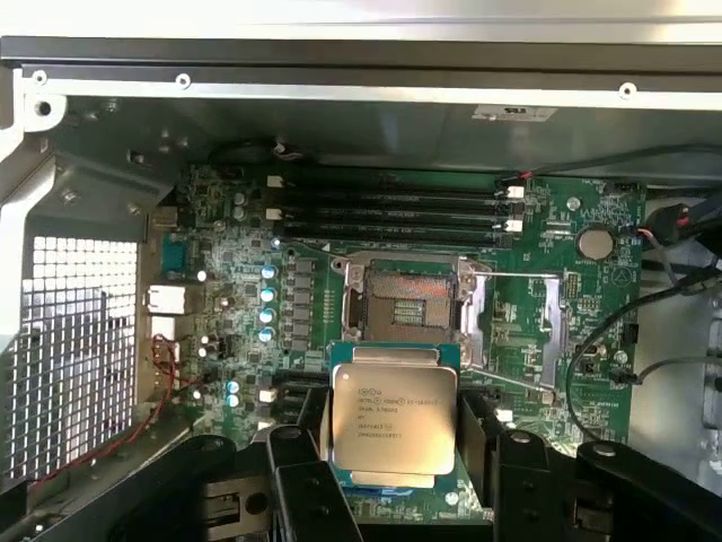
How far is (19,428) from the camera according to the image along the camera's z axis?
0.180 m

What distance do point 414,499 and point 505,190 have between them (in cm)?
21.1

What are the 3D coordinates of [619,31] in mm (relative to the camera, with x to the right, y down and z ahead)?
(76, -72, 128)

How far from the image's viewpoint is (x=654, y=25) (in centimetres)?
12.7

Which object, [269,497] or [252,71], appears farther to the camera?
[252,71]

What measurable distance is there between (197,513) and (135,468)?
189 mm

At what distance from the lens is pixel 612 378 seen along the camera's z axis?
0.907ft

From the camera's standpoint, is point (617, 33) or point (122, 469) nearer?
point (617, 33)

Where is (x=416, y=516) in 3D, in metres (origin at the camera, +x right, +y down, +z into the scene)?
(0.038, 0.161, 0.295)

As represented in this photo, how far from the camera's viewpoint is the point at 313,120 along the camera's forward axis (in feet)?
0.686

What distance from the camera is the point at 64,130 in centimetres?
16.7

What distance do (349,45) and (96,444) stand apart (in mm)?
234

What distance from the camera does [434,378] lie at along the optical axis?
0.141 metres

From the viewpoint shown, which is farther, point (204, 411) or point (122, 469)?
point (204, 411)

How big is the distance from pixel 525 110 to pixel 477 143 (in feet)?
0.175

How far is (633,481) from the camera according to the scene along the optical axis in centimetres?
8.7

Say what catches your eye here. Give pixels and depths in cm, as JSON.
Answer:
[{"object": "cpu", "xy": [393, 417], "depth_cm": 14.1}]

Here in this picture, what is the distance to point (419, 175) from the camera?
0.289 m
